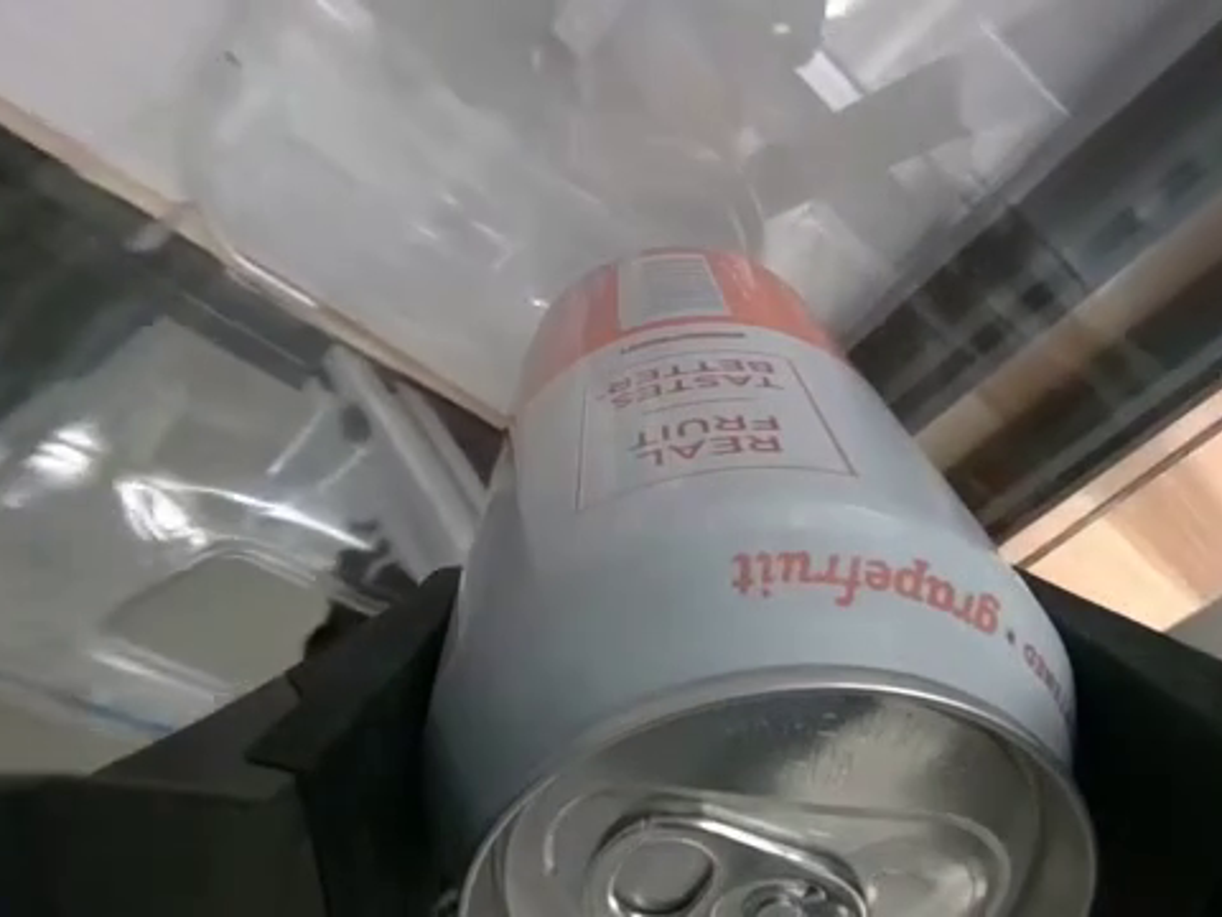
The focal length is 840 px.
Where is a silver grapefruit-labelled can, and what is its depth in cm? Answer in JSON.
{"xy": [752, 729], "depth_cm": 7.2}
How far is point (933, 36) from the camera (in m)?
0.18
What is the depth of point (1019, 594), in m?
0.08
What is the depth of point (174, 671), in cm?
28.7
